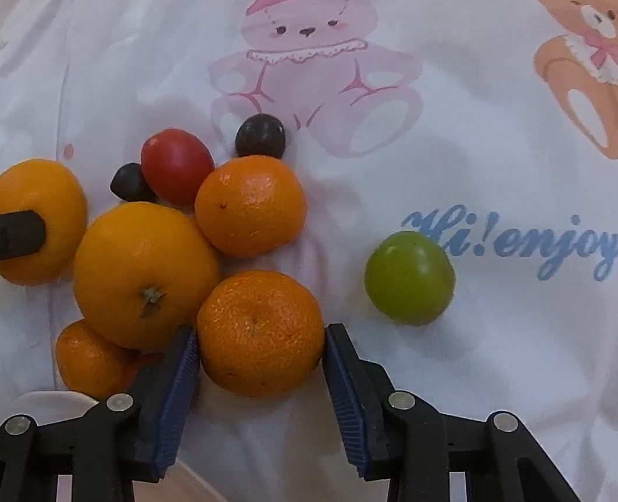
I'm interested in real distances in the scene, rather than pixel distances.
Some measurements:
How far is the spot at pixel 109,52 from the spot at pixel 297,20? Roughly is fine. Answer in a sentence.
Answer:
In the real scene, the spot at pixel 109,52 and the spot at pixel 297,20 are separated by 13 cm, point to point.
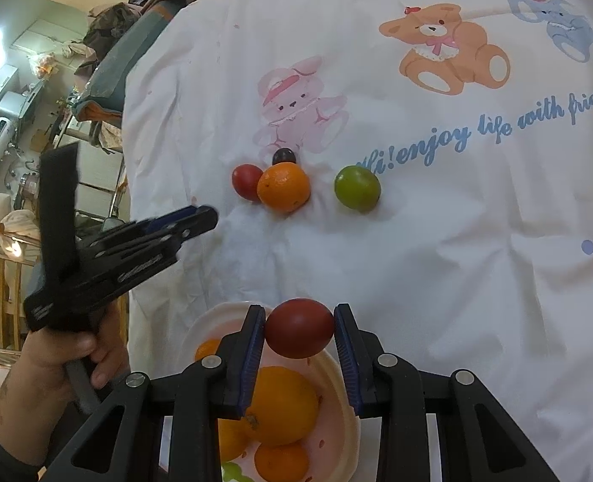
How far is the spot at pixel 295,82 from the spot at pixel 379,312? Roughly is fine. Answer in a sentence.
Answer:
In the real scene, the spot at pixel 295,82 and the spot at pixel 379,312 are separated by 25 cm, point to point.
